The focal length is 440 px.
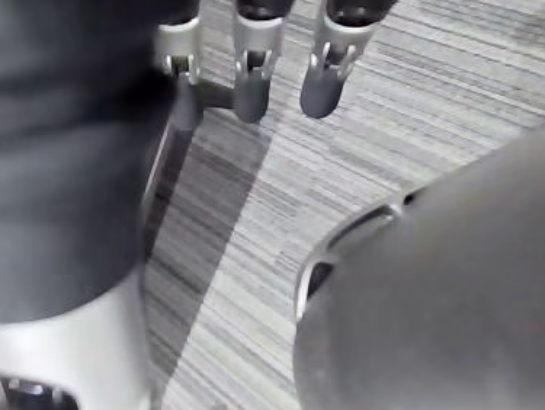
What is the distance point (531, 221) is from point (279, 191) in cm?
63.5

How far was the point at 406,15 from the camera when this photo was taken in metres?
0.60

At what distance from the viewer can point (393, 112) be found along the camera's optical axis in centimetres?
61.9

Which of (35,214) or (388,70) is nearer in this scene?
(35,214)

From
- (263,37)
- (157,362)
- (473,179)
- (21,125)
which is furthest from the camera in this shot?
(157,362)

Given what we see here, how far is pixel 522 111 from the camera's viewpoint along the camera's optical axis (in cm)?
55.2

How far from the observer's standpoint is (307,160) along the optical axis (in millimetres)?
686

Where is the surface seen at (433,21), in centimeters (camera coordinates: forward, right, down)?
(58.6, 21.2, -24.4)

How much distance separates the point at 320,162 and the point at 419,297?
593 mm

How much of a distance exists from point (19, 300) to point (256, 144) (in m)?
0.68

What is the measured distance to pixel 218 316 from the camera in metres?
0.79

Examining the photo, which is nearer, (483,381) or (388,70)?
(483,381)

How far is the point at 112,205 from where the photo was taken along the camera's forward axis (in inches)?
2.42

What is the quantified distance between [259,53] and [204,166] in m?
0.66

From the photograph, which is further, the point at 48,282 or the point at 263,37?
the point at 263,37

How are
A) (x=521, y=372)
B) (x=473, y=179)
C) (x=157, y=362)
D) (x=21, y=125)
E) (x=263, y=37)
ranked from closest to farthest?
1. (x=21, y=125)
2. (x=521, y=372)
3. (x=473, y=179)
4. (x=263, y=37)
5. (x=157, y=362)

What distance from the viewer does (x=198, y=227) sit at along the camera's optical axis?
2.614 ft

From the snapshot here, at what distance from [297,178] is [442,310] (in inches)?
24.19

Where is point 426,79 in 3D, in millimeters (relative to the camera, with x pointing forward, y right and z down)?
(596, 205, -169)

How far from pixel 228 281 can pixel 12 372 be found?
0.72 m

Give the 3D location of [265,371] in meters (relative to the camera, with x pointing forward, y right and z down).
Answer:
(0.755, -0.014, 0.279)

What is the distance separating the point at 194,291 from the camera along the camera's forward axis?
2.667ft

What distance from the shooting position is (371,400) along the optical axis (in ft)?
0.31
